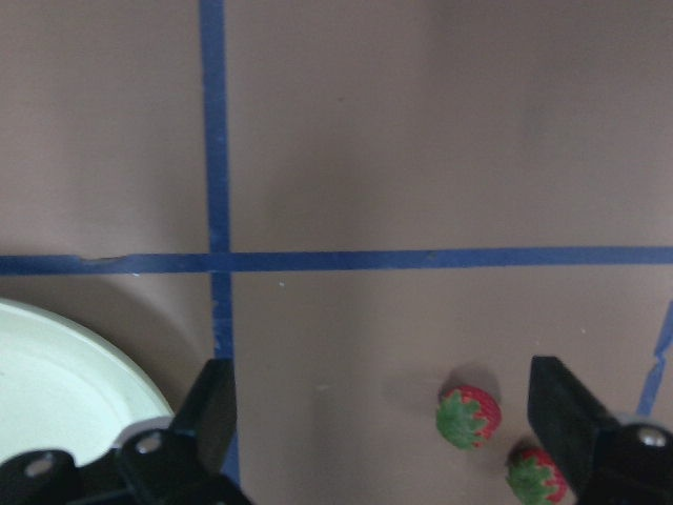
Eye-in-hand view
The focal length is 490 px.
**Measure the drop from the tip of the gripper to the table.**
The drop is 8.4 cm.

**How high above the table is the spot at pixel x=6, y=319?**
It's 1.6 cm up.

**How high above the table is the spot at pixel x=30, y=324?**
Its height is 1.6 cm.

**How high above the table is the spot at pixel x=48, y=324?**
It's 1.9 cm up.

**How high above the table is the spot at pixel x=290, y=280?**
Its height is 0.0 cm.

